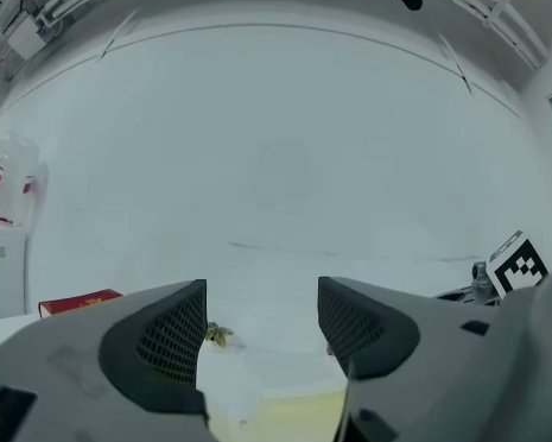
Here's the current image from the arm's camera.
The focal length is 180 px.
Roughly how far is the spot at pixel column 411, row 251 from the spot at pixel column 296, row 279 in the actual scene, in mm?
393 mm
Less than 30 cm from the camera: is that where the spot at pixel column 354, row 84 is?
no
